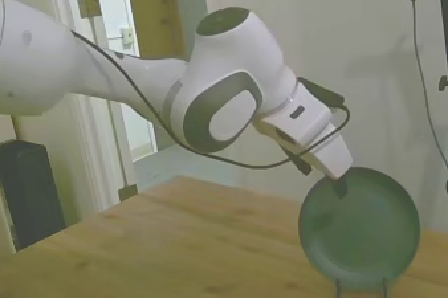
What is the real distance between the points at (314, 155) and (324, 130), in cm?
3.6
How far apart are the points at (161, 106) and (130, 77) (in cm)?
6.0
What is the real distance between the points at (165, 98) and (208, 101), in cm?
6.8
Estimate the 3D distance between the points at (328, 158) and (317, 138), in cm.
3.0
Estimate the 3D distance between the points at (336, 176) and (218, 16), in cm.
26.1
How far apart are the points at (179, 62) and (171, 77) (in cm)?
4.4
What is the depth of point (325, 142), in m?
0.671
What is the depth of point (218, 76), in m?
0.608
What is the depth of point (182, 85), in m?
0.618
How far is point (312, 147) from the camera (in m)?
0.669
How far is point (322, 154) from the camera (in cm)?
67.1
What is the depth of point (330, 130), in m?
0.675
